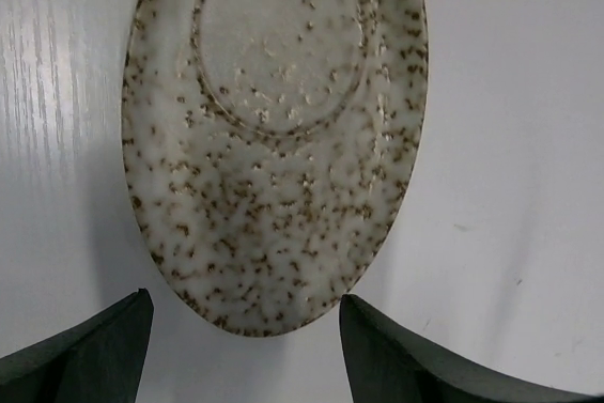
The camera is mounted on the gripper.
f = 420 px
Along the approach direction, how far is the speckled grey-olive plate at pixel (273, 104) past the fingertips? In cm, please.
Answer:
6.0 cm
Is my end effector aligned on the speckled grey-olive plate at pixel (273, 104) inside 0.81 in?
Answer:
No
